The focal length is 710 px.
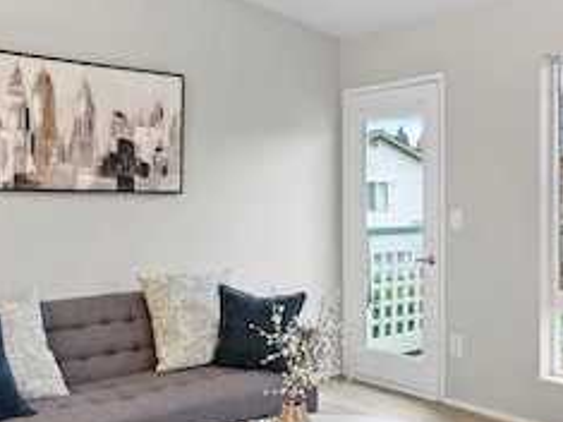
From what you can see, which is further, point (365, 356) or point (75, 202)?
point (365, 356)

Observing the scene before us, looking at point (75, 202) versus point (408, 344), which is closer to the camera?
point (75, 202)

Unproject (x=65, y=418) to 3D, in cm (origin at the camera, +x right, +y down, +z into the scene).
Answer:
(-87, 83, 287)

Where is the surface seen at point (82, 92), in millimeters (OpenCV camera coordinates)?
(-1070, -639, 3803)

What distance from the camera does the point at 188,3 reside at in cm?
428

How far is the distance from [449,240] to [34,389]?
2555mm

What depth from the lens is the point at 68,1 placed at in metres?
3.78

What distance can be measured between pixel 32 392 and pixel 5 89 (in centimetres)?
148

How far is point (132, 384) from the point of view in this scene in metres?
3.40

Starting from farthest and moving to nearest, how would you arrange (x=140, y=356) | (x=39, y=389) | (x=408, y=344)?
(x=408, y=344) > (x=140, y=356) > (x=39, y=389)

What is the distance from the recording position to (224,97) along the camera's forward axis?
14.7 feet

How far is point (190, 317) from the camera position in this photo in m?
3.75

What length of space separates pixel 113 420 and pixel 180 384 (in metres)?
0.51

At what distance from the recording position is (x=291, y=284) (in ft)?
15.9

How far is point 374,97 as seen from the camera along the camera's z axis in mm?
4907

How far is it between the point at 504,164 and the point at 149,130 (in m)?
2.05

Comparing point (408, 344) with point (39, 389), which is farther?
point (408, 344)

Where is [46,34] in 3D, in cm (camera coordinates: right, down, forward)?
(-123, -92, 370)

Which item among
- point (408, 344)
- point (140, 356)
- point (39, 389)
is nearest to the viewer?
point (39, 389)

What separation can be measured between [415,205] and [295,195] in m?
0.81

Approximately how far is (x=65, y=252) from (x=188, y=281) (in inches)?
26.3

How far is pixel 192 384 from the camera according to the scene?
339cm

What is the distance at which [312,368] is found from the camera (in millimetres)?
2409
